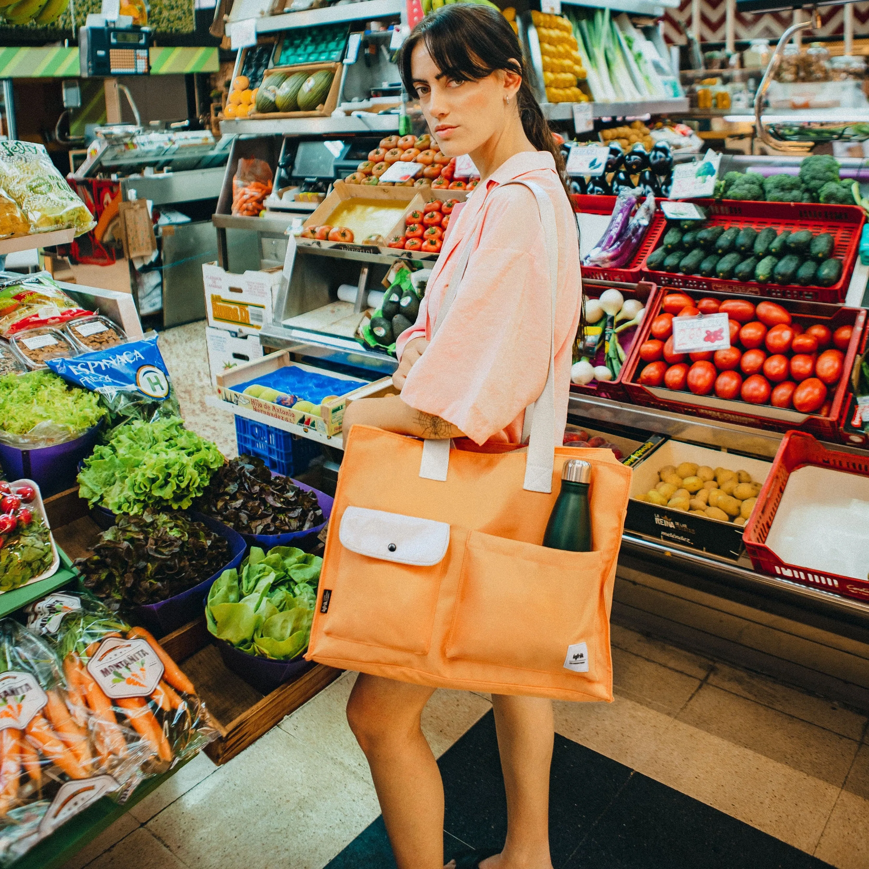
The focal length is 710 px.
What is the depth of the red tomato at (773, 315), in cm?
260.0
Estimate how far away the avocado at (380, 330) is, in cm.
321.5
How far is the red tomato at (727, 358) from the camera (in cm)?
257.4
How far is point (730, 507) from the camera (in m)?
2.508
